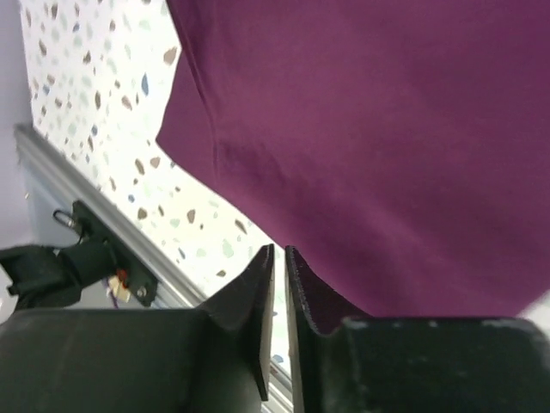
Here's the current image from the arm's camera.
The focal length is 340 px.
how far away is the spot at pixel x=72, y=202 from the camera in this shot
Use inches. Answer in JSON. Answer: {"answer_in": 21.3}
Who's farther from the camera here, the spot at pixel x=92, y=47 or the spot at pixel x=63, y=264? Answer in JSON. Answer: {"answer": "spot at pixel x=63, y=264"}
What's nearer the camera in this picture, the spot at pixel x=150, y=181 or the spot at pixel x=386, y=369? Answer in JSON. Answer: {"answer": "spot at pixel x=386, y=369"}
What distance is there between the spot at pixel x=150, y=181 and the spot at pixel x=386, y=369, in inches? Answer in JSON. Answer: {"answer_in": 16.1}
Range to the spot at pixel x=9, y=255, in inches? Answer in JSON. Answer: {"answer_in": 15.7}
